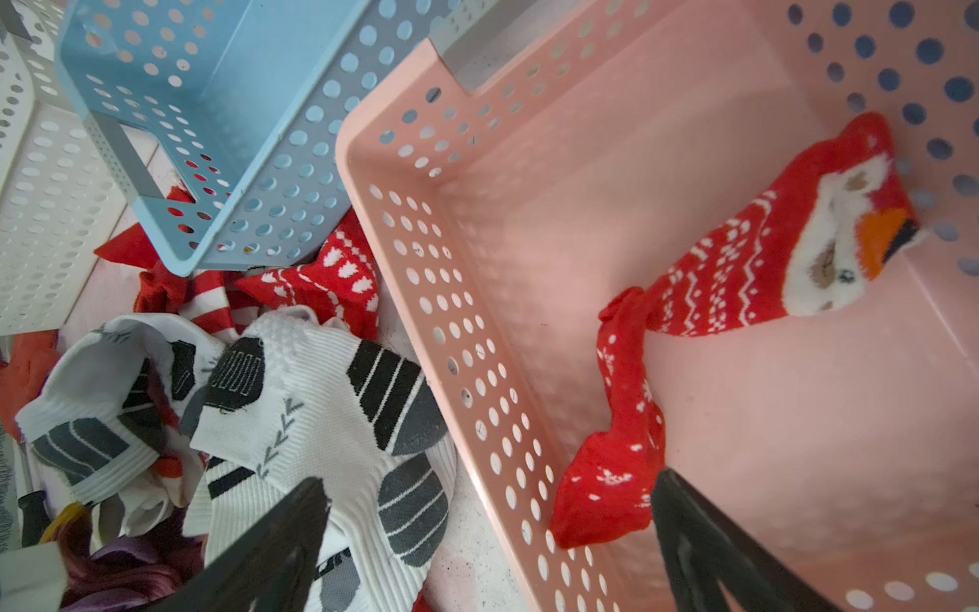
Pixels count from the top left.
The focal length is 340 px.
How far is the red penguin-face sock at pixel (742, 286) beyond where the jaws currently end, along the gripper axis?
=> 78 millimeters
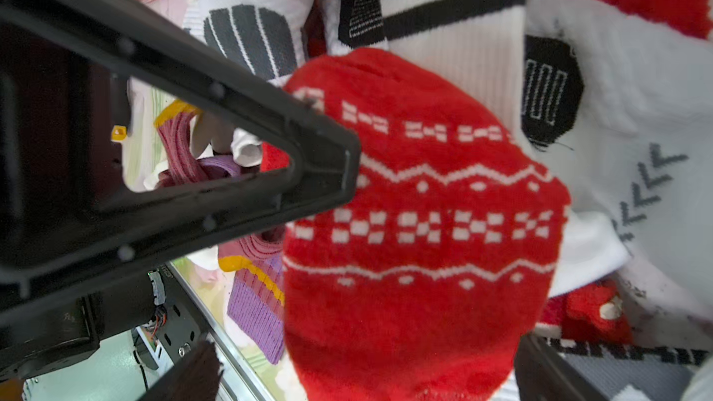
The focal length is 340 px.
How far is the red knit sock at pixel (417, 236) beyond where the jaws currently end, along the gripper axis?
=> 14 millimeters
